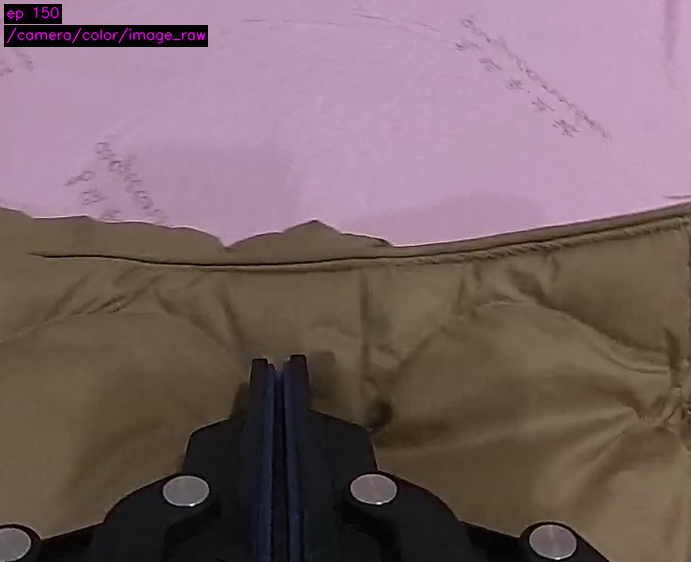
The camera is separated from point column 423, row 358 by 15 cm.
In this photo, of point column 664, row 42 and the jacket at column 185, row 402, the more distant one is point column 664, row 42.
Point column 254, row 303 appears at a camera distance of 16 cm.
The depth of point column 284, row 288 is 16 cm.
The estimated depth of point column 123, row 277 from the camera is 16 cm.
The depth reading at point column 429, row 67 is 29 cm.
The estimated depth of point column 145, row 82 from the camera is 29 cm.
